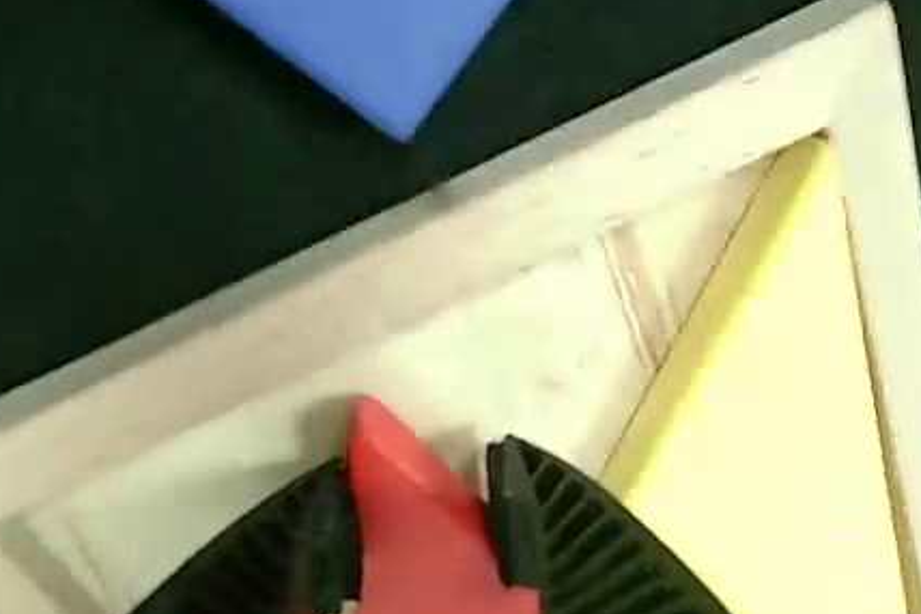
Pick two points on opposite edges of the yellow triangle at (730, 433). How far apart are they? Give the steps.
Actual span ~ 4.0 cm
Edge pixels: (616, 452), (874, 411)
Span in pixels = sqrt((874 - 616)**2 + (452 - 411)**2) = 261 px
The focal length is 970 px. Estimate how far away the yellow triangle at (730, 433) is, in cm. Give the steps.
Depth = focal length * actual span / span in pixels = 970 * 4.0 / 261 = 14.9 cm
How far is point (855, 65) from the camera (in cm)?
11.8
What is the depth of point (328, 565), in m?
0.109
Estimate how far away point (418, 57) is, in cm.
10.1
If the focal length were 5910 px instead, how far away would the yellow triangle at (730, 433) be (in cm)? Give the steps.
Depth = focal length * actual span / span in pixels = 5910 * 4.0 / 261 = 90.6 cm
